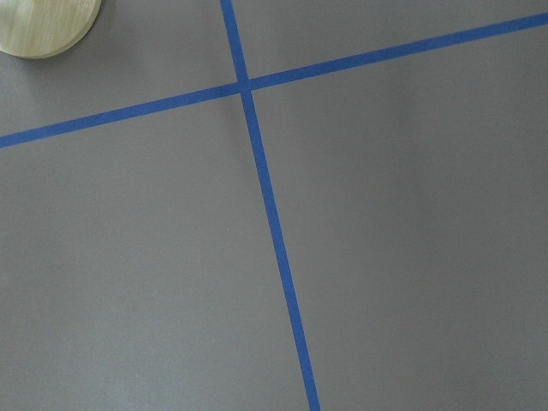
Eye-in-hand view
> What's the camera's distance to pixel (413, 215)? [centimetres] A rough figure will do. Answer in JSON.
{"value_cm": 36}
> From this vantage point, how far off is pixel (454, 211)? [centimetres] A rough figure will do. Answer in JSON.
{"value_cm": 36}
> Pixel (384, 26) — depth? [centimetres] A rough figure will do. Answer in JSON.
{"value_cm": 35}
> distance camera pixel (435, 22)
[centimetres] A rough figure will do. Answer in JSON.
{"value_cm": 35}
> Please tell me the depth of pixel (318, 362) as seen from the camera. [centimetres] A rough figure will do. Answer in JSON.
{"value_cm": 38}
> depth of pixel (49, 240)
[centimetres] A rough figure will do. Answer in JSON.
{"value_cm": 37}
> Tell me the distance between the camera and pixel (18, 192). [centimetres] A rough figure will do. Answer in JSON.
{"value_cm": 37}
> Calculate the distance from pixel (318, 362) to pixel (18, 192). [centimetres] A rough figure will do. Answer in JSON.
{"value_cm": 32}
